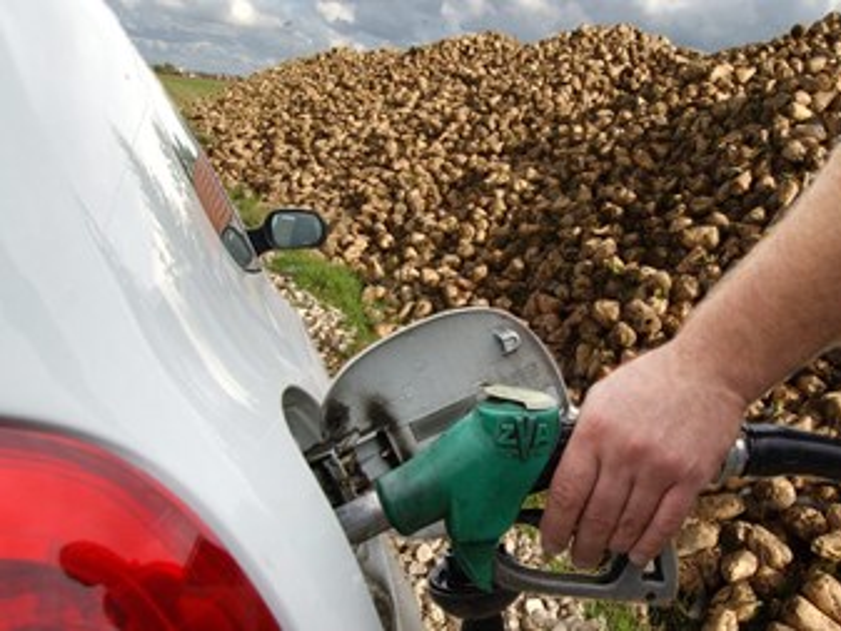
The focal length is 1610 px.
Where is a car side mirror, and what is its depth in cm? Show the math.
Location: (288, 230)
Edges: (250, 238), (325, 223)
Apparent size = √((325 − 250)² + (238 − 223)²) = 76 px
Real size ≈ 21.0 cm
Depth = focal length × real size / apparent size = 1610 × 21.0 / 76 = 444.9 cm
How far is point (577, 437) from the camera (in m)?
2.776
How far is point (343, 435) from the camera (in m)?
3.260
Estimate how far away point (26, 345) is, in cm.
222.6
